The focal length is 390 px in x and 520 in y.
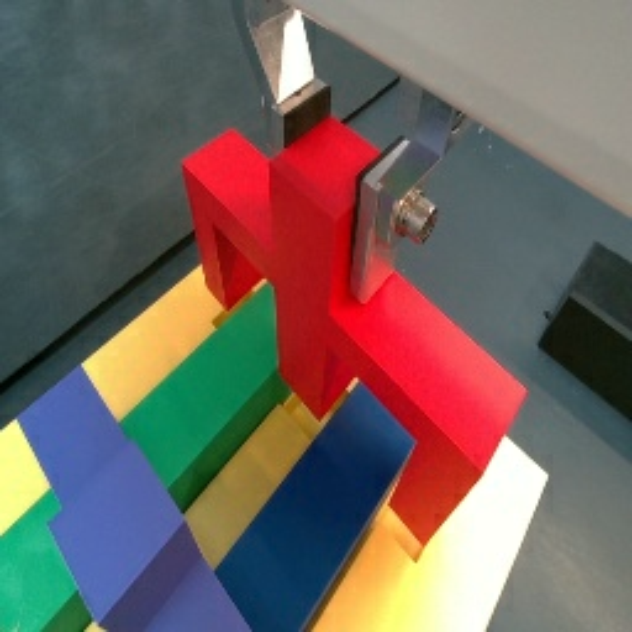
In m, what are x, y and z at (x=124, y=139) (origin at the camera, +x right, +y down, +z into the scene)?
(-0.153, -0.112, 0.319)

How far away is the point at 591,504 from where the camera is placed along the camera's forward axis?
26.0 cm

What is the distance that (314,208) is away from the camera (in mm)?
119

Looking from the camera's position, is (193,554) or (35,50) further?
(35,50)

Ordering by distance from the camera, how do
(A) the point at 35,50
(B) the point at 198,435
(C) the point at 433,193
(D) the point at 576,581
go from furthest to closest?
(C) the point at 433,193 → (A) the point at 35,50 → (D) the point at 576,581 → (B) the point at 198,435

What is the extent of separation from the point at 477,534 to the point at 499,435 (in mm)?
97

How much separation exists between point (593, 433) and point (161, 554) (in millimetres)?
308

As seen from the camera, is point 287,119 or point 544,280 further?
point 544,280

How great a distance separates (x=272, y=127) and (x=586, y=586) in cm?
27.3

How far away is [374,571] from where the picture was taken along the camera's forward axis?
0.185m

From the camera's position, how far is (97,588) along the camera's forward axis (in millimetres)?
111

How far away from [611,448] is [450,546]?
176 millimetres

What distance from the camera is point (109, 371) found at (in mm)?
229

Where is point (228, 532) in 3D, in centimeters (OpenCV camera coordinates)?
(-4.0, 7.9, 19.0)

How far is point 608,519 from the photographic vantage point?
0.256 m

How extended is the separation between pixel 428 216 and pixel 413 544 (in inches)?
6.26

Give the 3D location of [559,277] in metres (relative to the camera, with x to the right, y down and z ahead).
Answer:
(0.236, -0.029, 0.361)

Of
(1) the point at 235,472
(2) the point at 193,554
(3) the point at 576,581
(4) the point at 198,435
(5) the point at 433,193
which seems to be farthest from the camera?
(5) the point at 433,193

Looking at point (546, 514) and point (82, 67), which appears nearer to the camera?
point (546, 514)

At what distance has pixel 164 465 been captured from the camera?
0.176 meters

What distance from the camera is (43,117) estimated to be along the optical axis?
287mm

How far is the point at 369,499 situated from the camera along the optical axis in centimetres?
17.3
